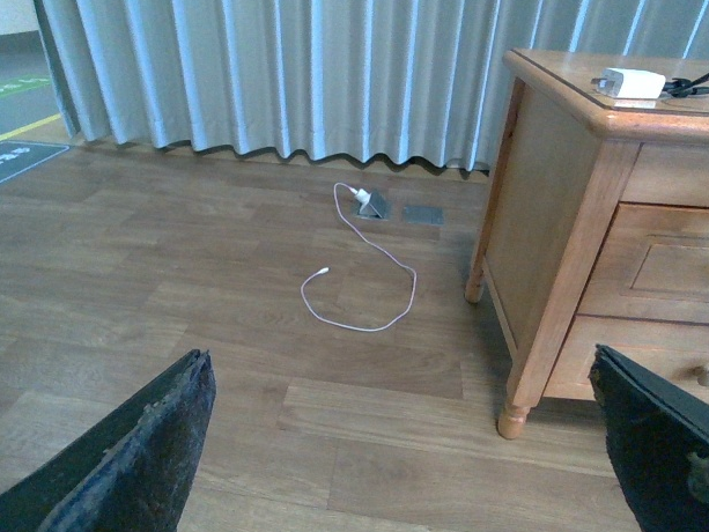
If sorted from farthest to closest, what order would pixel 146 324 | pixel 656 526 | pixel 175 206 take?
pixel 175 206 > pixel 146 324 > pixel 656 526

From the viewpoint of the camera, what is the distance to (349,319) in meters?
0.977

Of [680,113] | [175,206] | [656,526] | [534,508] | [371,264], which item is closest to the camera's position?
[656,526]

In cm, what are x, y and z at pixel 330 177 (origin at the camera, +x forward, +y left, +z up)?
(162.7, 8.5, 31.0)

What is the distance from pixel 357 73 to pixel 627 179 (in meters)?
1.247

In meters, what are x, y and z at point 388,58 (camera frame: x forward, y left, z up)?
(1.533, -0.110, 0.685)

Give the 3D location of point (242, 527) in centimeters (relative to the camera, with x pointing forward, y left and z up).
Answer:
(59.3, 14.7, -34.4)

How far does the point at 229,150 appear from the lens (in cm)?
179.5

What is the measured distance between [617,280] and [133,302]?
907 millimetres

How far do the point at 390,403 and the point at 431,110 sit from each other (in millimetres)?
1155

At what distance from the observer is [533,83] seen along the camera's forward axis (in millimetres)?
613

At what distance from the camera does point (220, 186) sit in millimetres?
1513

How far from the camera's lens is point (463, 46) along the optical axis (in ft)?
4.896

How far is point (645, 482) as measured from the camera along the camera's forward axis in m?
0.081

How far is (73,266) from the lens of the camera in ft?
3.566

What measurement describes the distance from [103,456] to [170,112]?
1848 mm

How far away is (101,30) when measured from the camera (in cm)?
154.6

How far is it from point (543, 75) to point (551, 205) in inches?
6.44

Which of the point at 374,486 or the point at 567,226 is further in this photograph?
the point at 374,486

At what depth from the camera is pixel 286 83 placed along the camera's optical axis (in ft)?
5.178

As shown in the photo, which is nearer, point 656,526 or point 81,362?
point 656,526

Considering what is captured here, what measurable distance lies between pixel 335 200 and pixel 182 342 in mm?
734

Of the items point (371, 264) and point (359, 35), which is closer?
point (371, 264)
